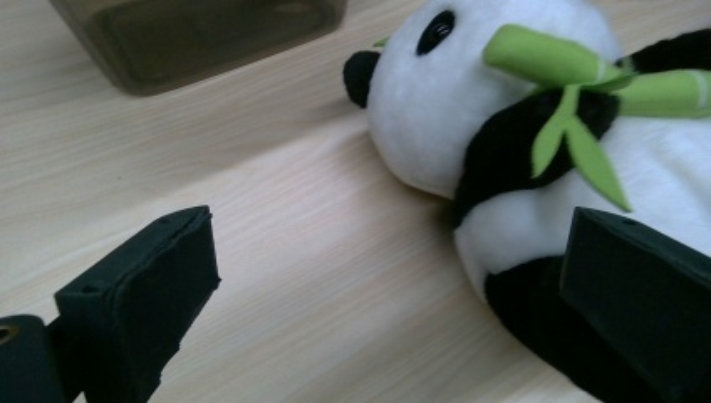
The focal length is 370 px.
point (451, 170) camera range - 17.1 centimeters.
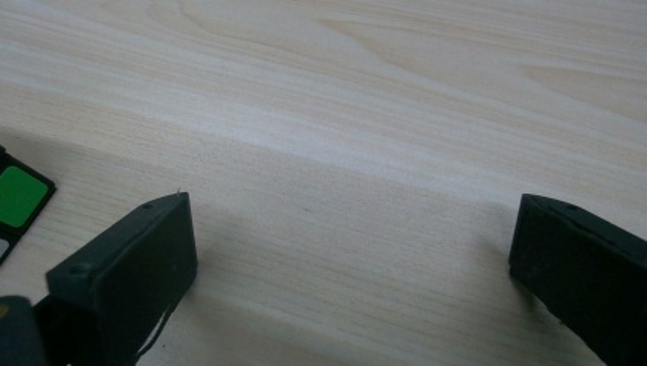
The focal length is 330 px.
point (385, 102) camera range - 12.6 centimeters.
